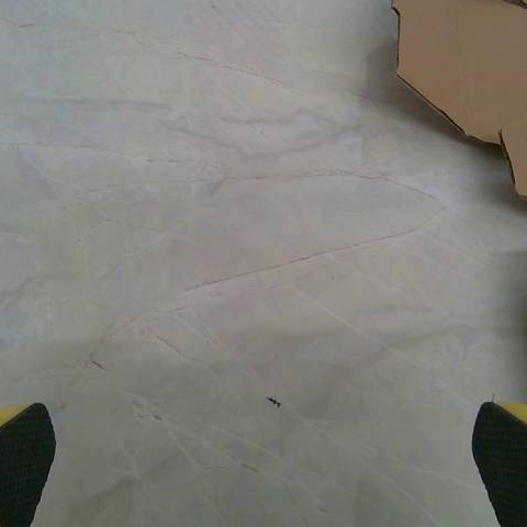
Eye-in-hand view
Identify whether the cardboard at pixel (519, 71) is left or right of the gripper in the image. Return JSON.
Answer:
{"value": "right"}
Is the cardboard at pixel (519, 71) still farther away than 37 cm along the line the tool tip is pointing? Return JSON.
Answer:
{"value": false}
